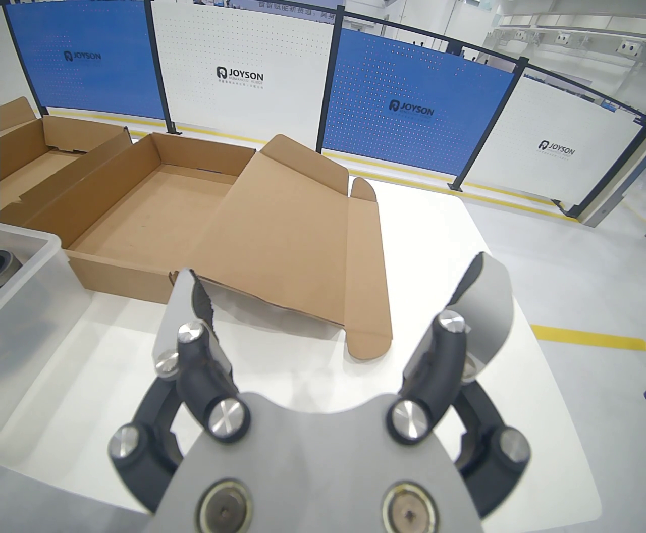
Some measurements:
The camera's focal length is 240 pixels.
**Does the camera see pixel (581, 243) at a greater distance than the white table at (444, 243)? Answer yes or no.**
Yes

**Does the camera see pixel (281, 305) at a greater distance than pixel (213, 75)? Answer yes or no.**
No

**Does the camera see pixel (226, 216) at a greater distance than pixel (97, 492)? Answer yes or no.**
Yes

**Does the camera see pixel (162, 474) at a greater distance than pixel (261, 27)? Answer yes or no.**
No

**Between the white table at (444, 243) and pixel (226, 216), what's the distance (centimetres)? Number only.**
39.3

